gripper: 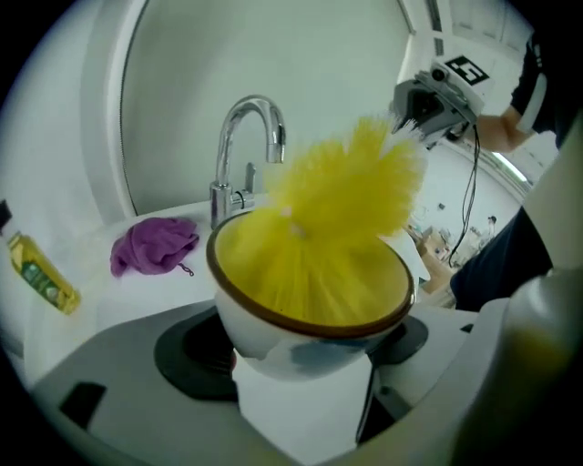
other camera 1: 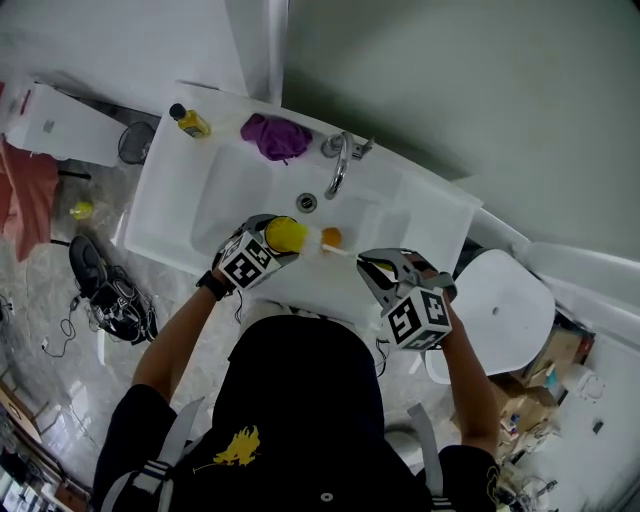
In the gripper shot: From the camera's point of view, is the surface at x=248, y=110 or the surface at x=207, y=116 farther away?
That's the surface at x=207, y=116.
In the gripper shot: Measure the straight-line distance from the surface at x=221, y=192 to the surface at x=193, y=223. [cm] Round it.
Close to 8 cm.
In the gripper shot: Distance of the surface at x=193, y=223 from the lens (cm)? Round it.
Estimated at 23 cm.
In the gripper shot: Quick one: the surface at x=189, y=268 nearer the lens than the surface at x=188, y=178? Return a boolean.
True
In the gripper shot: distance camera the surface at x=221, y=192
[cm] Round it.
23 cm from the camera.
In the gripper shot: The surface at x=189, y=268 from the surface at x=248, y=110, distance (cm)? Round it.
About 27 cm.
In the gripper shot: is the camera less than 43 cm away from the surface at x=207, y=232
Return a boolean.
True
